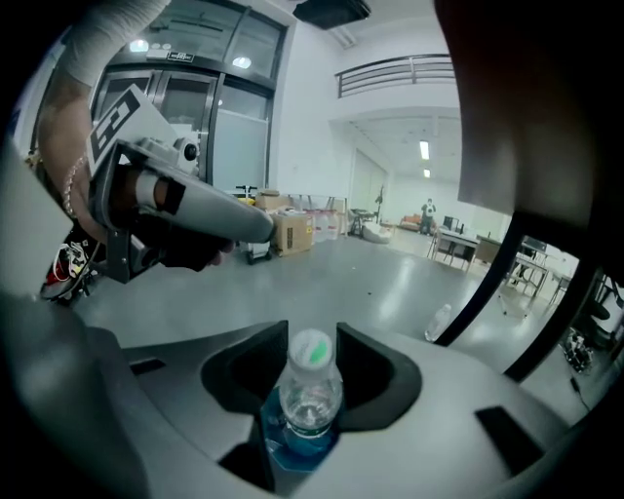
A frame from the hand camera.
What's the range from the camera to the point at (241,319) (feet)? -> Close to 2.5 feet.
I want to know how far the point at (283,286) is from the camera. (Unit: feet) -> About 3.8 feet from the camera.
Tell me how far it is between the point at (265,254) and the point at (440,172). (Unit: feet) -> Straight line: 22.6 feet.
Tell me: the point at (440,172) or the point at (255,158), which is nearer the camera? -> The nearer one is the point at (255,158).
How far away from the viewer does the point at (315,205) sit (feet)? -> Its depth is about 8.2 feet.
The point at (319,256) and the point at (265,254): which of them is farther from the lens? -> It's the point at (319,256).
